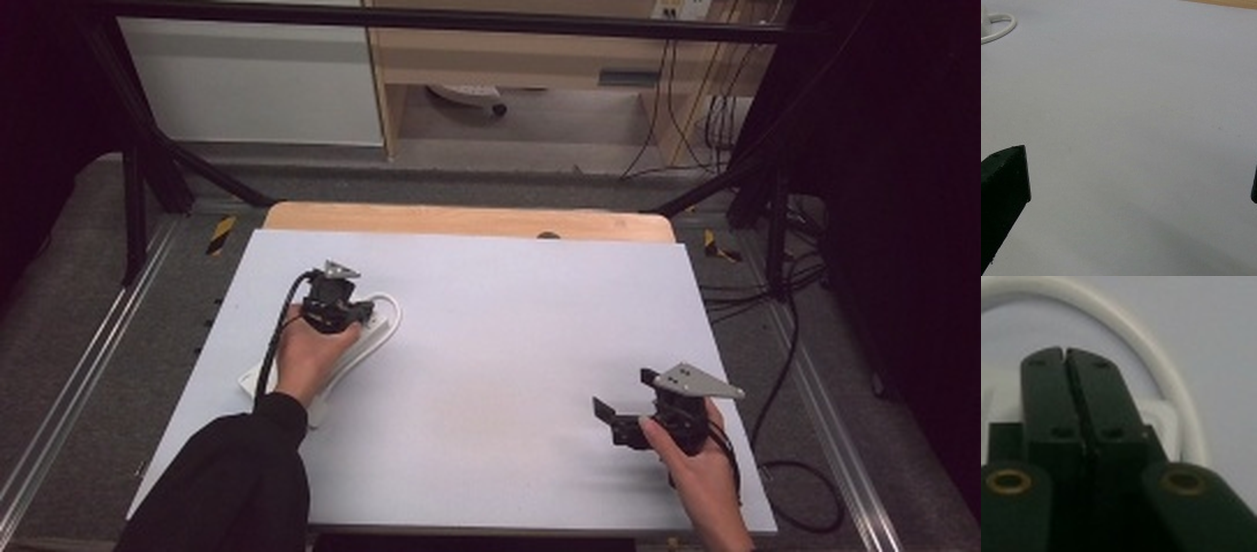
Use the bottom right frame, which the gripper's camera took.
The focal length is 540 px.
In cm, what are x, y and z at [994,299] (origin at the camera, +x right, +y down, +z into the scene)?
(-3.5, -3.2, 14.7)

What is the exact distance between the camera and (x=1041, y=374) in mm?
98

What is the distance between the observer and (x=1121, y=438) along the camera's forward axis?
3.21 inches

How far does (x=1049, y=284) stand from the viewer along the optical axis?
148 mm

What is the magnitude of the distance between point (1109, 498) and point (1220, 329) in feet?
0.312

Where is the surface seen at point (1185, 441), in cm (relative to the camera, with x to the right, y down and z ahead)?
(1.6, 0.7, 14.2)

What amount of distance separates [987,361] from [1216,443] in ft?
0.210

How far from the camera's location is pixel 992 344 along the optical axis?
0.145m

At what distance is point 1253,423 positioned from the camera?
0.154m

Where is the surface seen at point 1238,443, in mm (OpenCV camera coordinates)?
(30, 7, 151)

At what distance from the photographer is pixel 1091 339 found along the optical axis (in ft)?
0.497

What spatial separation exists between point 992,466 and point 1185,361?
93mm

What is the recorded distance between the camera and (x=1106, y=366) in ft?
0.341

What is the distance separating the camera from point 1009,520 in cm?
6.4

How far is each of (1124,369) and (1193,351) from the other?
0.022 metres

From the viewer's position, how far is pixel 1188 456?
14.1cm
